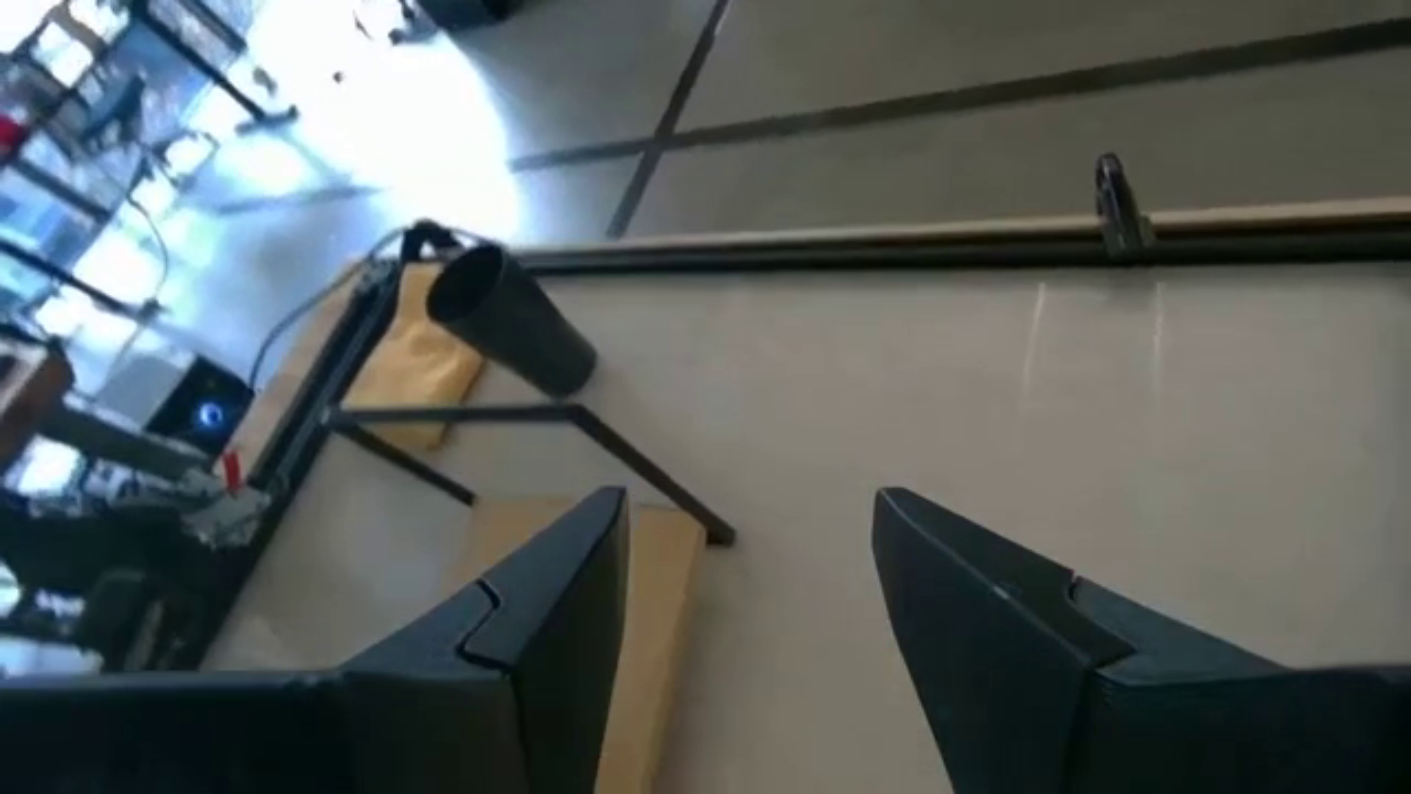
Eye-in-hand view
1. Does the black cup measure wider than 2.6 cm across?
Yep
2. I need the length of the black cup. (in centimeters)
14.1 cm
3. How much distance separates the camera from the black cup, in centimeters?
50.8 cm
